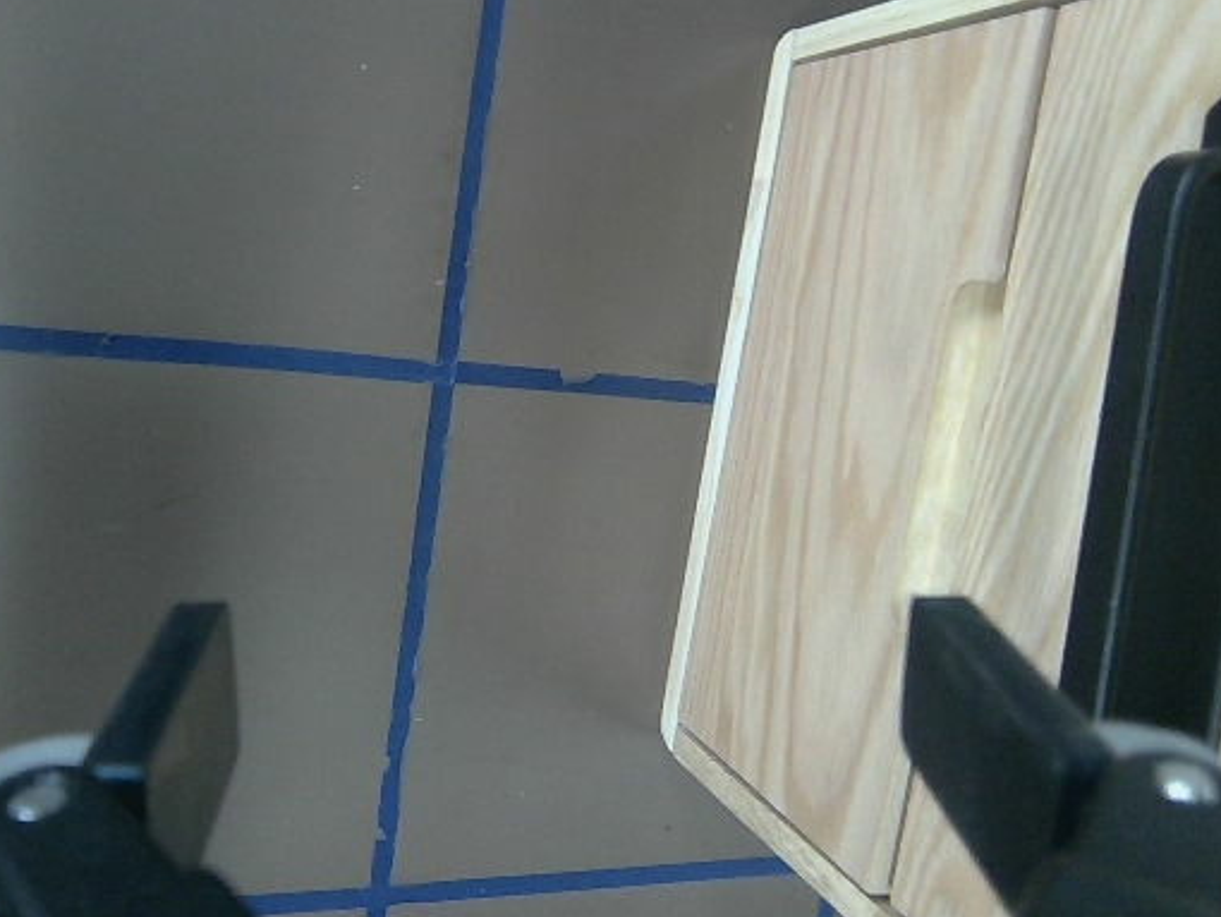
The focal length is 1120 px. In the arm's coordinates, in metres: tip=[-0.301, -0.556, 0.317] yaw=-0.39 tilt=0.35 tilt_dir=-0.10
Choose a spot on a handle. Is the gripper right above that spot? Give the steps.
Handle: pixel (1174, 458)
Where the gripper would land: (275, 379)
Offset right in the picture ≈ 0.183 m
Offset up in the picture ≈ 0.000 m
Picture right, in the arm's axes = (cos(yaw), sin(yaw)) = (cos(-0.39), sin(-0.39)) = (0.925, -0.380)
Picture up, in the arm's axes = (-sin(yaw), cos(yaw)) = (0.380, 0.925)
Move = offset right × picture right + offset up × picture up = 0.183 × (0.925, -0.380) + 0.000 × (0.380, 0.925) = (0.169, -0.070) m
Goal = tip + move = (-0.301, -0.556) + (0.169, -0.070) = (-0.132, -0.626) m
Distance to move = √(0.169² + (-0.070)²) = 0.183 m
Lined up (within 0.02 m)? 0.183 ≥ 0.02, so no
